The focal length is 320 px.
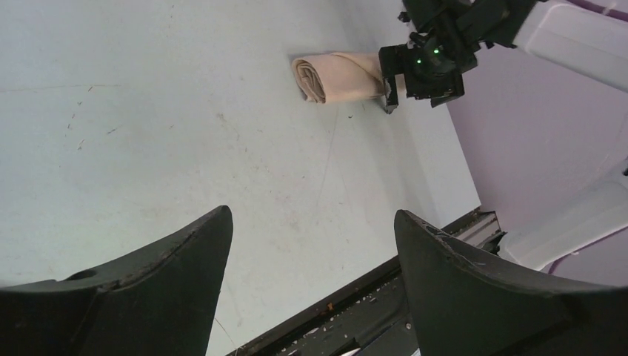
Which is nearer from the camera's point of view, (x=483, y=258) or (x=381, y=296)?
(x=483, y=258)

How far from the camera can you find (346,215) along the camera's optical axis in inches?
19.45

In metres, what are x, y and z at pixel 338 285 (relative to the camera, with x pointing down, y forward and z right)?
(0.151, 0.453, 0.033)

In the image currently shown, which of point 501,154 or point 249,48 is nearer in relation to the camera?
point 249,48

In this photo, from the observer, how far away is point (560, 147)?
670mm

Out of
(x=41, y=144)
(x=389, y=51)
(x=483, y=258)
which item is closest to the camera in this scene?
(x=483, y=258)

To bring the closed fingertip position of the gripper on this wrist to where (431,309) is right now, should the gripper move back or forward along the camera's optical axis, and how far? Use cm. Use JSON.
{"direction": "back", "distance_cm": 4.6}

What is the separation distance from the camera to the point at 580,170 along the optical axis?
0.652 m

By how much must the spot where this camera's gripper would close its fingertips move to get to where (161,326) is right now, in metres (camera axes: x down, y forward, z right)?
(0.021, -0.067, -0.039)

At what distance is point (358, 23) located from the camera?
2.105 feet

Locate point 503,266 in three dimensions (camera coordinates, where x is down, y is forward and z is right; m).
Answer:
(0.023, 0.083, 0.049)

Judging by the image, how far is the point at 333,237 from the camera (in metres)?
0.468

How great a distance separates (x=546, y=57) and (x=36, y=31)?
1.758 feet

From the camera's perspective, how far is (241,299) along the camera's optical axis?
36.5 centimetres

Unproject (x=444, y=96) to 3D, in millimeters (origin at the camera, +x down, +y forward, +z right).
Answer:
(-141, 535, 218)

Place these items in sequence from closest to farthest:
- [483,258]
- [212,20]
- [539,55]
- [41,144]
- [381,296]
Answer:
[483,258], [41,144], [539,55], [212,20], [381,296]

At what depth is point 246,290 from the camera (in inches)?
14.58

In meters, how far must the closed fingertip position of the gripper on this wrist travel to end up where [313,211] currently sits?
0.310

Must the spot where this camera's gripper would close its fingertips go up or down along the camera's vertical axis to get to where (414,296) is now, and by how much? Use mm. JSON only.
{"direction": "down", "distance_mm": 27}

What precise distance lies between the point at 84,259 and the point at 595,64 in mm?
545

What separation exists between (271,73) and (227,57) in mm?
68

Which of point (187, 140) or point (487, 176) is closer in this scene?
point (187, 140)

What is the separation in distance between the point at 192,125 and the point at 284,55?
20.0 centimetres

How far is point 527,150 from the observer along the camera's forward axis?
716 mm

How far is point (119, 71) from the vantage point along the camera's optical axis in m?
0.343

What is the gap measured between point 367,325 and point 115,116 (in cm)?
42.2

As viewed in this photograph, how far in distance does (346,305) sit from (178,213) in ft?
0.865
